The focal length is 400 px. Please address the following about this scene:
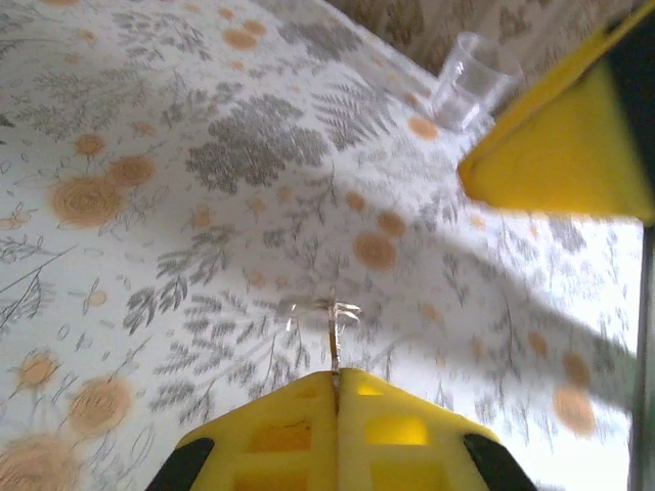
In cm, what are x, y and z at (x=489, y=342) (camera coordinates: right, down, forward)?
(13.0, 7.9, 32.6)

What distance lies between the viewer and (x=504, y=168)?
0.101 m

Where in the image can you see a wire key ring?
(319, 305)

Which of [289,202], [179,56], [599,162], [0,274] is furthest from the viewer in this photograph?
[179,56]

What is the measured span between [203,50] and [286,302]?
11.98 inches

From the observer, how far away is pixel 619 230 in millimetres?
503

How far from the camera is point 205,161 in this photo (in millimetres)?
335

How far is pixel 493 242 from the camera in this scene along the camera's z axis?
40.2 centimetres

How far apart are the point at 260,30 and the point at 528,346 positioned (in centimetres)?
46.0

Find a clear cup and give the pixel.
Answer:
(473, 74)

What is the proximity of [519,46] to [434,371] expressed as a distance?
0.478m

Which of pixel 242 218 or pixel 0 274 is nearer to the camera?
pixel 0 274

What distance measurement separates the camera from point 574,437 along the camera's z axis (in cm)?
30.0

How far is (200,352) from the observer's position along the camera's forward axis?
24.4cm

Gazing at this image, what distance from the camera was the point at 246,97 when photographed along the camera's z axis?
0.402 metres

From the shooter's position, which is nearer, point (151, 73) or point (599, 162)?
point (599, 162)

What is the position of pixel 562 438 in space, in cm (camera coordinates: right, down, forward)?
(17.4, 14.4, 29.6)

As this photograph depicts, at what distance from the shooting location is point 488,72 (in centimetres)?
42.7

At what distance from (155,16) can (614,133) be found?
48.5 centimetres
